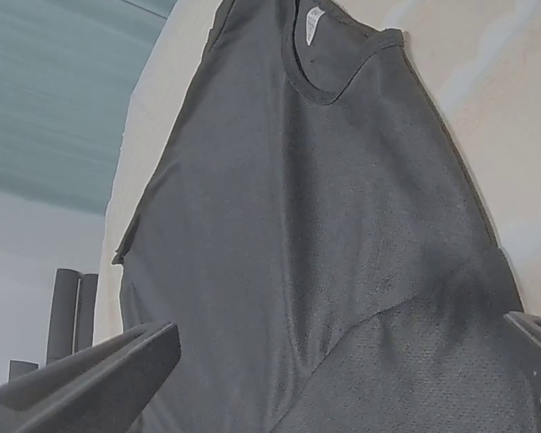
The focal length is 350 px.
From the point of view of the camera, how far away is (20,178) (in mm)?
2213

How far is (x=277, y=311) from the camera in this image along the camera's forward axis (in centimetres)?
23.8

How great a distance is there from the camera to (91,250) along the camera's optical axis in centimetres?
252.3

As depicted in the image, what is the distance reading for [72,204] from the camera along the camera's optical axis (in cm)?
257.1

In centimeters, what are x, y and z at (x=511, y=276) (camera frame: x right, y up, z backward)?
(8.6, -2.5, -11.1)

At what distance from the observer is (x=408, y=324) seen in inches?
5.81

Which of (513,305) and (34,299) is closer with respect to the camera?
(513,305)

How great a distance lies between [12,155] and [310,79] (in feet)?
8.204

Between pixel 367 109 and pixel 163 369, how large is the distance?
0.164 meters

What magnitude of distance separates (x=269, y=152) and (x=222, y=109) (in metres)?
0.135

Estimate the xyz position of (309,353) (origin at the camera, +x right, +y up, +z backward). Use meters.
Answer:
(0.021, -0.079, -0.203)

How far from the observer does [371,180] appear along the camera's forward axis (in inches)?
7.21

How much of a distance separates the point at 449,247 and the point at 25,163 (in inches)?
104.04

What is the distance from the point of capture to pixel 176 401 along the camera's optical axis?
35.7 cm

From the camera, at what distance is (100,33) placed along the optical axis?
5.006ft

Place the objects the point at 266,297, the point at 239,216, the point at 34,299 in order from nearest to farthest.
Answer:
1. the point at 266,297
2. the point at 239,216
3. the point at 34,299

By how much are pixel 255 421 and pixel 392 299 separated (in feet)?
0.481

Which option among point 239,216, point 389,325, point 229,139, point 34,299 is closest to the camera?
point 389,325

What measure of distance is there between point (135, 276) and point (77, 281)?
6.617 feet

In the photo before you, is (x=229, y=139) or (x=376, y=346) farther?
(x=229, y=139)

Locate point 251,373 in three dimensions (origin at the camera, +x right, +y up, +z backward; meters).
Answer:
(-0.016, -0.112, -0.251)

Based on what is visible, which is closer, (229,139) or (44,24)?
(229,139)

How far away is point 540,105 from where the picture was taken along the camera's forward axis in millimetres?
109
